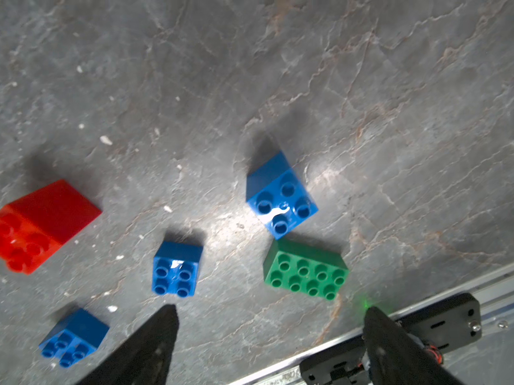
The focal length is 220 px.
Prompt: Which side of the frame, right or left, would you cut away to lose the green brick @ x=300, y=268 while keeping the small blue studded plastic brick @ x=76, y=336?
Response: right

Prompt: Two claims: the small blue studded plastic brick @ x=76, y=336 is to the left of the green brick @ x=300, y=268, or the small blue studded plastic brick @ x=76, y=336 is to the right of the green brick @ x=300, y=268, from the camera's view. Which direction appears in the true claim: left or right?
Response: left

Prompt: In standard image coordinates, where y grows downward, which of the small blue studded plastic brick @ x=76, y=336 or the green brick @ x=300, y=268 has the smaller y value?
Response: the green brick

